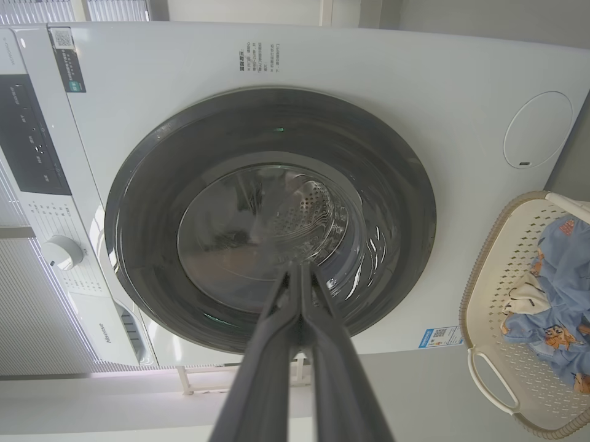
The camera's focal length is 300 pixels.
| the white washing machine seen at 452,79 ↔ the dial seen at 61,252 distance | 60.1 centimeters. |
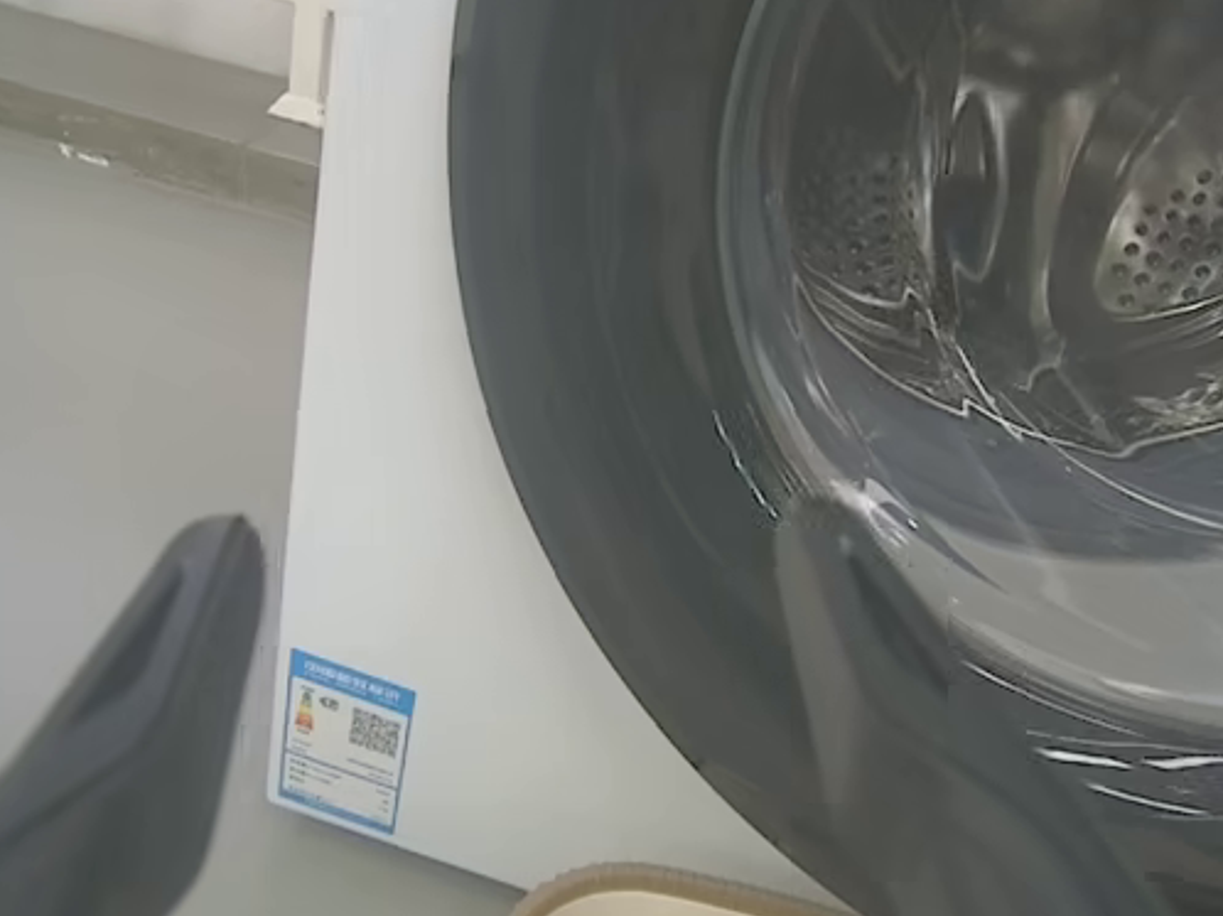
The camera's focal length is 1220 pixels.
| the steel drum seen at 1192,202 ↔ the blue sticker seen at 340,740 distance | 45.9 centimeters. |
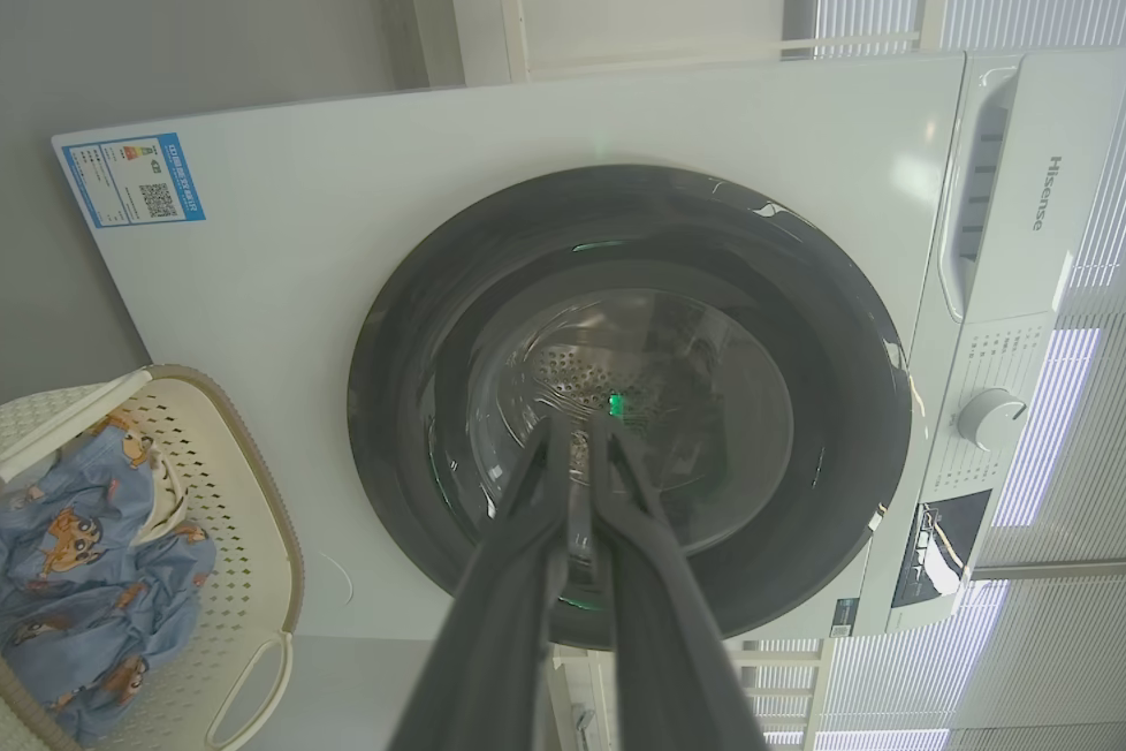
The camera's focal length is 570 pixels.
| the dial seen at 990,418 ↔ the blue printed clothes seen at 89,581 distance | 73.8 centimeters. |
